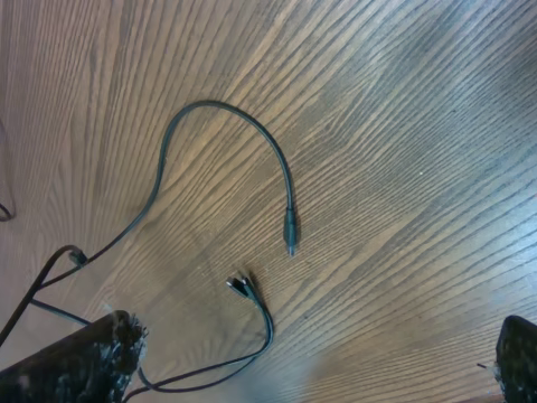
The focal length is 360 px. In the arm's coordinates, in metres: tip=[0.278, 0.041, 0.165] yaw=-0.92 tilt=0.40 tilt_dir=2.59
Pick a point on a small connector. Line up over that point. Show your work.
Small connector: at (290, 216)
Spot straight below the gripper: (426, 117)
Gap right in the picture ≈ -0.102 m
Gap up in the picture ≈ -0.104 m
Picture right, in the arm's axes = (cos(yaw), sin(yaw)) = (cos(-0.92), sin(-0.92)) = (0.606, -0.796)
Picture up, in the arm's axes = (-sin(yaw), cos(yaw)) = (0.796, 0.606)
Move = gap right * picture right + gap up * picture up = -0.102 * (0.606, -0.796) + (-0.104) * (0.796, 0.606) = (-0.145, 0.018) m
New position = tip + move = (0.278, 0.041) + (-0.145, 0.018) = (0.133, 0.059) m
Distance to move = sqrt((-0.145)^2 + 0.018^2) = 0.146 m
Lined up to begin with (within 0.02 m)? 0.146 >= 0.02, so no
